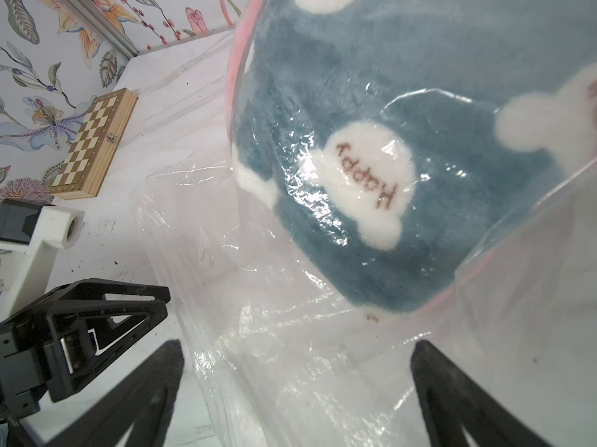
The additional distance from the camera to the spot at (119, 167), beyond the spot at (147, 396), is 421 mm.
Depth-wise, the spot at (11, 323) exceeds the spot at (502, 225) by 55 mm.
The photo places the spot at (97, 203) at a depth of 483 mm.
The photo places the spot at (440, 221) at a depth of 130 mm.
